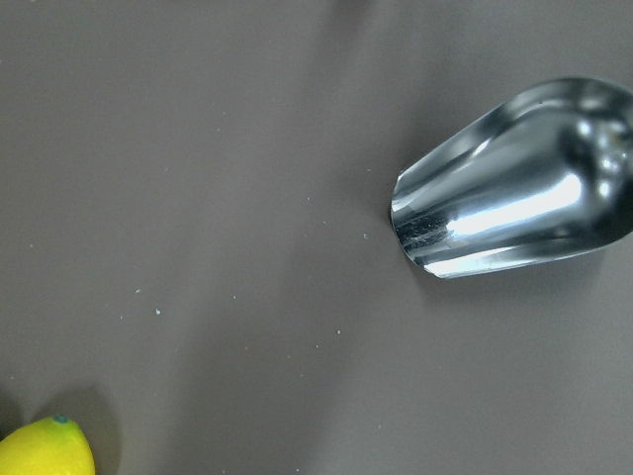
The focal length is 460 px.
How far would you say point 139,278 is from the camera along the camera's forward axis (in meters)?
0.304

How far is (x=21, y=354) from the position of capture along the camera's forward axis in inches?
12.03

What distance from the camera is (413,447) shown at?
0.279m

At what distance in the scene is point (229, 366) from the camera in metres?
0.293

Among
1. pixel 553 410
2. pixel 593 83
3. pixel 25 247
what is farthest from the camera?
pixel 25 247

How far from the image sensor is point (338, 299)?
0.292 metres

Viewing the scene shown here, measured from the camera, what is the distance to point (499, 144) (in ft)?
0.897

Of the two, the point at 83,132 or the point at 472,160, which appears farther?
the point at 83,132

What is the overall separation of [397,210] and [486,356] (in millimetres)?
105

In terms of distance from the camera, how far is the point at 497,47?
0.984 ft

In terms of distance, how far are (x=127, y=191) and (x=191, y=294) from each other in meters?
0.083

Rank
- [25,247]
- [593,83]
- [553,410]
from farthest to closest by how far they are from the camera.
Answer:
[25,247] → [553,410] → [593,83]

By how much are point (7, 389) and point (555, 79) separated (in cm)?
39.8

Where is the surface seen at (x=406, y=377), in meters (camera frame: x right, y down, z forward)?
(0.055, 0.088, 0.284)

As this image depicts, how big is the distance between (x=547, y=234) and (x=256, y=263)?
6.99 inches

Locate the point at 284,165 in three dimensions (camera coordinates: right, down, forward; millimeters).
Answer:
(-22, -47, 303)

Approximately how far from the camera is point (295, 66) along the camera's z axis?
0.309 metres

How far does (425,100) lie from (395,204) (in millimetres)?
73

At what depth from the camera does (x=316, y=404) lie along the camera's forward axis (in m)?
0.287

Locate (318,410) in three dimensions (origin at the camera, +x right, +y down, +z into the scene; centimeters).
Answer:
(0.1, 10.9, 28.6)

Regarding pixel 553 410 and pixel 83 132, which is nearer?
pixel 553 410

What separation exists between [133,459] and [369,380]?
0.525ft

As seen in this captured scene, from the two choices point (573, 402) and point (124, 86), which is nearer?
point (573, 402)
